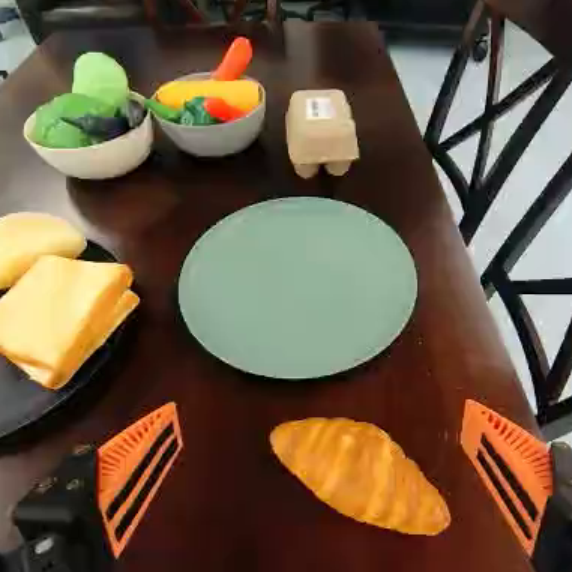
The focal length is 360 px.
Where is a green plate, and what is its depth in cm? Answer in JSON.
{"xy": [298, 287], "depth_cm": 39.4}
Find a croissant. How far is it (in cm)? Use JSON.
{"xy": [347, 460], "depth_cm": 25.4}
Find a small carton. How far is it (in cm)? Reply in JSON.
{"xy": [322, 128], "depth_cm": 46.8}
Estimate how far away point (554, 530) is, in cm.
11.0
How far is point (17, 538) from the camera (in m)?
0.264
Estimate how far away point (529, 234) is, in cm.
64.2
